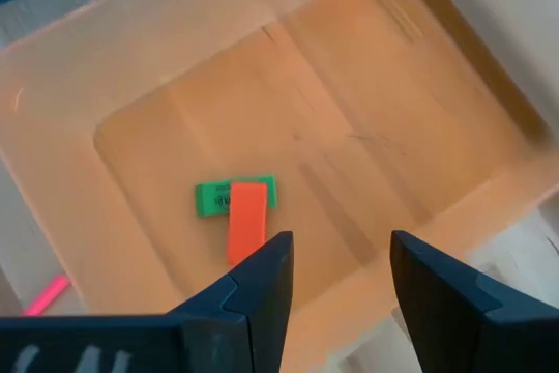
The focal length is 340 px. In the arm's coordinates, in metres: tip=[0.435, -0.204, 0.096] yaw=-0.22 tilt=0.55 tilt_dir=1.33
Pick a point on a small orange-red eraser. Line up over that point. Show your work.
Small orange-red eraser: at (247, 193)
Where the gripper would land: (329, 248)
Offset right in the image ≈ -0.049 m
Offset up in the image ≈ 0.030 m
Image right, in the arm's axes = (cos(yaw), sin(yaw)) = (cos(-0.22), sin(-0.22)) = (0.976, -0.218)
Image up, in the arm's axes = (-sin(yaw), cos(yaw)) = (0.218, 0.976)
Move = offset right × image right + offset up × image up = -0.049 × (0.976, -0.218) + 0.030 × (0.218, 0.976) = (-0.041, 0.040) m
Target = tip + move = (0.435, -0.204) + (-0.041, 0.040) = (0.394, -0.164) m
Length of the move = √((-0.041)² + 0.040²) = 0.057 m
Lined up to begin with (within 0.02 m)? 0.057 ≥ 0.02, so no
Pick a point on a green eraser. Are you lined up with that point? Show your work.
Green eraser: at (212, 192)
Where the gripper would land: (329, 248)
Offset right in the image ≈ -0.071 m
Offset up in the image ≈ 0.031 m
Image right, in the arm's axes = (cos(yaw), sin(yaw)) = (cos(-0.22), sin(-0.22)) = (0.976, -0.218)
Image up, in the arm's axes = (-sin(yaw), cos(yaw)) = (0.218, 0.976)
Move = offset right × image right + offset up × image up = -0.071 × (0.976, -0.218) + 0.031 × (0.218, 0.976) = (-0.063, 0.046) m
Target = tip + move = (0.435, -0.204) + (-0.063, 0.046) = (0.372, -0.158) m
Length of the move = √((-0.063)² + 0.046²) = 0.078 m
Lined up (within 0.02 m)? 0.078 ≥ 0.02, so no
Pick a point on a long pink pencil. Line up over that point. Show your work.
Long pink pencil: at (61, 283)
Where the gripper would land: (329, 248)
Offset right in the image ≈ -0.157 m
Offset up in the image ≈ -0.022 m
Image right, in the arm's axes = (cos(yaw), sin(yaw)) = (cos(-0.22), sin(-0.22)) = (0.976, -0.218)
Image up, in the arm's axes = (-sin(yaw), cos(yaw)) = (0.218, 0.976)
Move = offset right × image right + offset up × image up = -0.157 × (0.976, -0.218) + (-0.022) × (0.218, 0.976) = (-0.158, 0.013) m
Target = tip + move = (0.435, -0.204) + (-0.158, 0.013) = (0.277, -0.191) m
Length of the move = √((-0.158)² + 0.013²) = 0.159 m
Lined up to begin with (within 0.02 m)? 0.159 ≥ 0.02, so no
